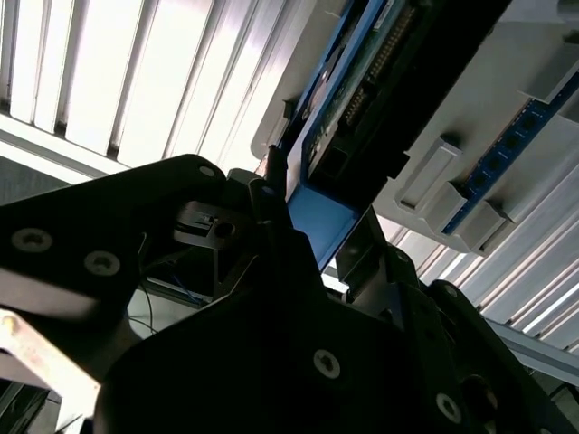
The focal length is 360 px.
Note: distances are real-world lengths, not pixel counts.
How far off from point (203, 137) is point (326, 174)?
0.579 ft

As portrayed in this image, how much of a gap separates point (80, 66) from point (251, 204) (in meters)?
0.209

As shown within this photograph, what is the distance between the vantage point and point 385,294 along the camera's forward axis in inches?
3.94

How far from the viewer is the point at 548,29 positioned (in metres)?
0.217

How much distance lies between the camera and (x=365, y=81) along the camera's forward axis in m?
0.098

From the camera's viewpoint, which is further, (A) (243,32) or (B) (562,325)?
(B) (562,325)

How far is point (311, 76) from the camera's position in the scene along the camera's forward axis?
0.231 meters

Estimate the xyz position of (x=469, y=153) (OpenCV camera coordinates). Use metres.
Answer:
(0.131, -0.045, 0.258)

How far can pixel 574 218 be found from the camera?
29.1 cm

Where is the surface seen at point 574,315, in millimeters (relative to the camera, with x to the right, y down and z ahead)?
(277, 98, 344)

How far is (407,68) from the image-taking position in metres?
0.094

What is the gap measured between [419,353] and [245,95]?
8.46 inches

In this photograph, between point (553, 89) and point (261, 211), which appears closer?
point (261, 211)

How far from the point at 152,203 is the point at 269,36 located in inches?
7.13

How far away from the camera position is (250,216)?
0.106m

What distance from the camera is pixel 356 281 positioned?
0.125m

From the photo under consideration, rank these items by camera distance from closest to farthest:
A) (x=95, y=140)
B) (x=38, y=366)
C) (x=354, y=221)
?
(x=38, y=366)
(x=354, y=221)
(x=95, y=140)

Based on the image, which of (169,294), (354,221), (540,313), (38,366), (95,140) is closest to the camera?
(38,366)

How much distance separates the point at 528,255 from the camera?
31.0 centimetres

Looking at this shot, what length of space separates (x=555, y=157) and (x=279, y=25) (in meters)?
0.218

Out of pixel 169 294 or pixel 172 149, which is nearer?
pixel 172 149

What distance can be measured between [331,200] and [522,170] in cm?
22.2

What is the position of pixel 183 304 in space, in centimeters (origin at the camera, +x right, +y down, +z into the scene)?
(-36.5, 31.0, 123.8)
